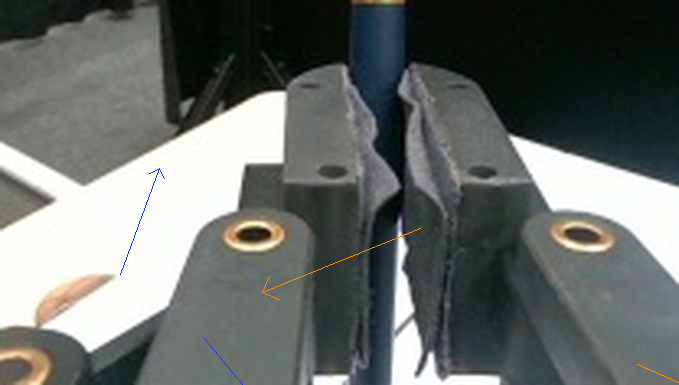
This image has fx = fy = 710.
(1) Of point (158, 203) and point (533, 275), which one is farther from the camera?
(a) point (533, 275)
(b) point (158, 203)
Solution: (b) point (158, 203)
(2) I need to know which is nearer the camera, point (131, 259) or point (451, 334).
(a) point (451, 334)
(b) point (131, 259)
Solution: (a) point (451, 334)
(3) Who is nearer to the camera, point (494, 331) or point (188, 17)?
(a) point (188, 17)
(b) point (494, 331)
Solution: (b) point (494, 331)
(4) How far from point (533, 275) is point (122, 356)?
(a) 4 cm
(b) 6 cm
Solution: (a) 4 cm
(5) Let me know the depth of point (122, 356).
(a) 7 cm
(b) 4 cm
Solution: (a) 7 cm
